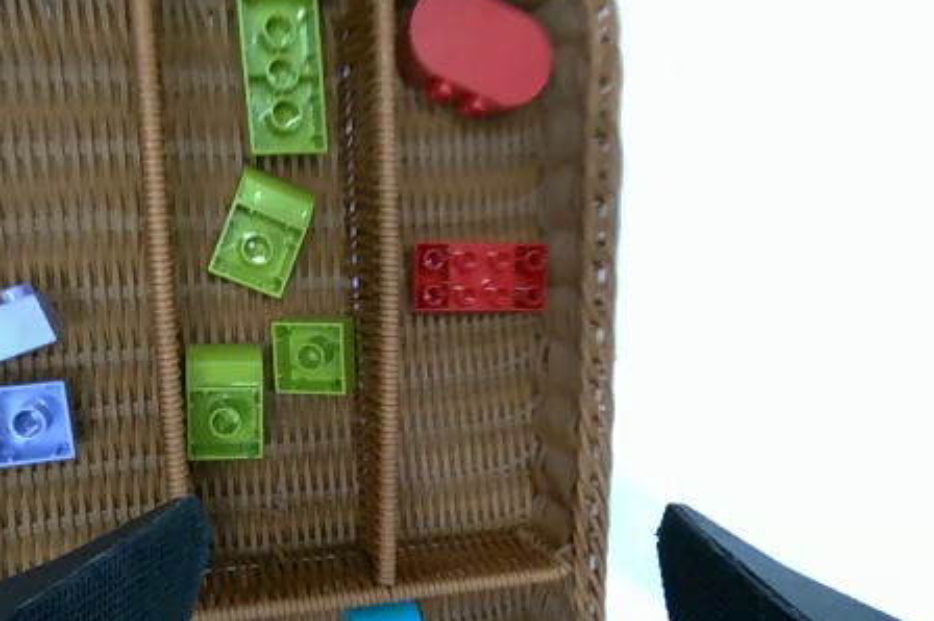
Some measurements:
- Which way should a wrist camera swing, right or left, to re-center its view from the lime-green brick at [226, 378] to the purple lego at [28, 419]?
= left
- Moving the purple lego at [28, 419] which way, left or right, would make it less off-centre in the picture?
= right
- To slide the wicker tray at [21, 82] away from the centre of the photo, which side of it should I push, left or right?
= right
